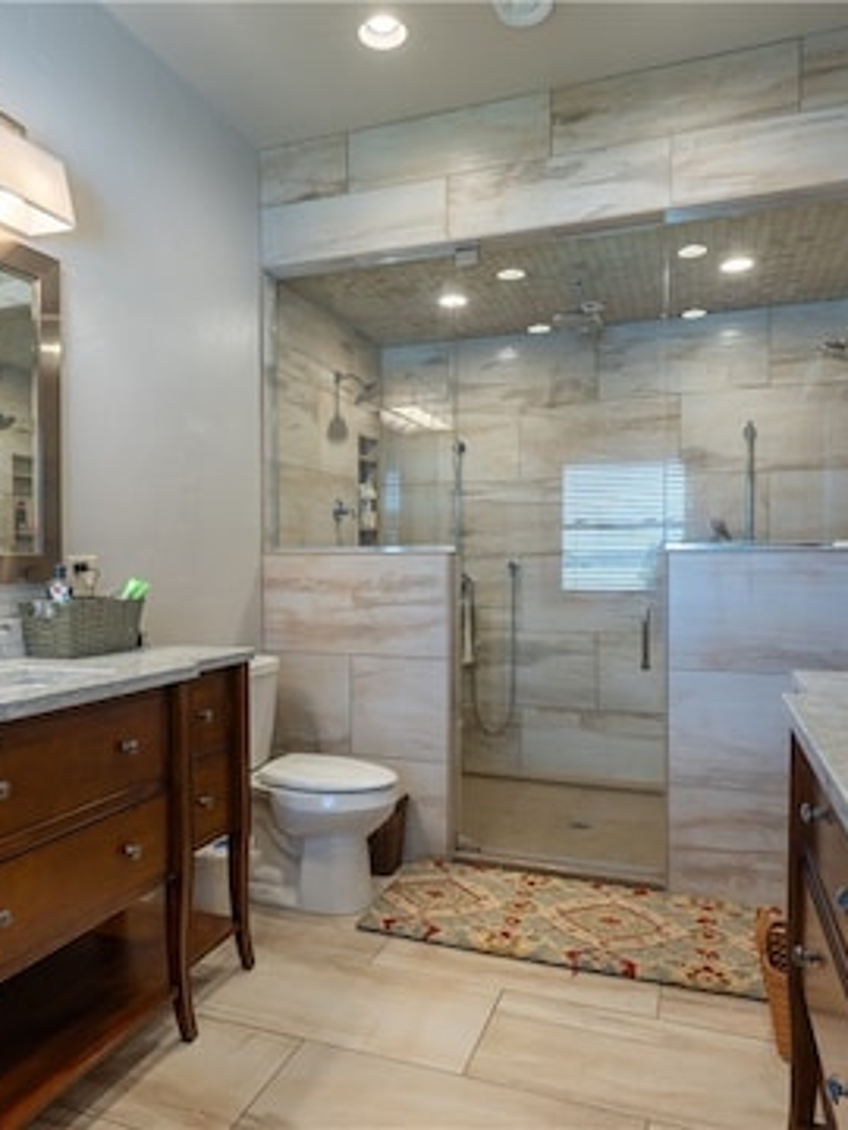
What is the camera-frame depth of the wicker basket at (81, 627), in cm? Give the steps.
Opposite edges: (20, 630), (142, 621)
True span parallel to the image plane ≈ 32.7 cm
Apparent span = sqrt((142 - 20)^2 + (630 - 621)^2) = 122 px
Focal length ≈ 750 px
Depth = focal length * true span / apparent span = 750 * 32.7 / 122 = 201.0 cm
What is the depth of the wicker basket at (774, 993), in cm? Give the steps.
Opposite edges: (773, 909), (779, 1058)
True span parallel to the image plane ≈ 35.6 cm
Apparent span = sqrt((779 - 773)^2 + (1058 - 909)^2) = 149 px
Depth = focal length * true span / apparent span = 750 * 35.6 / 149 = 179.2 cm
